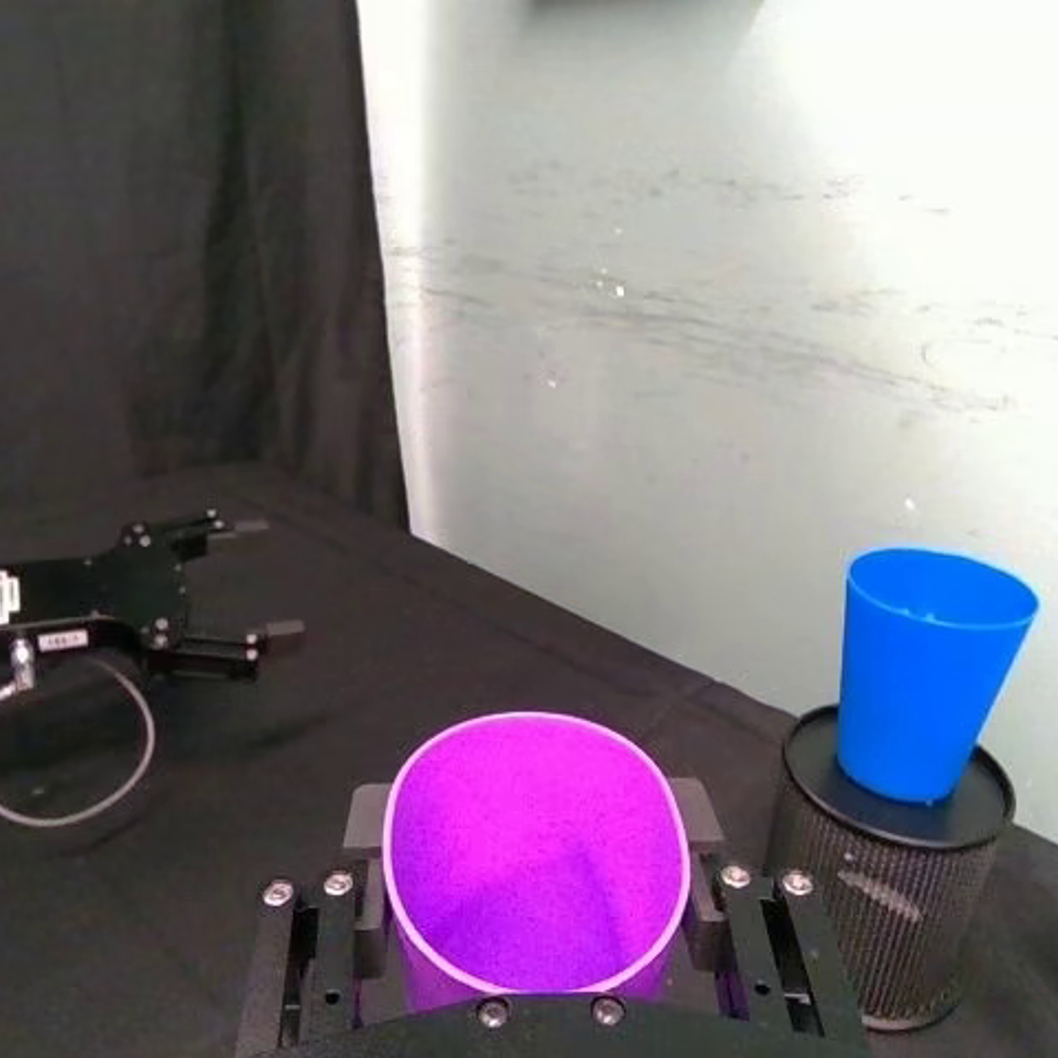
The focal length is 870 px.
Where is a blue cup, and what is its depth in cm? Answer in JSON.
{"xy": [915, 655], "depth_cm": 29.4}
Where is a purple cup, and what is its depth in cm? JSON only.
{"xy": [534, 825], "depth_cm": 16.7}
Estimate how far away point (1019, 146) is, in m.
0.604
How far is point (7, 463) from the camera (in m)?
0.858
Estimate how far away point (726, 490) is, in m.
0.863
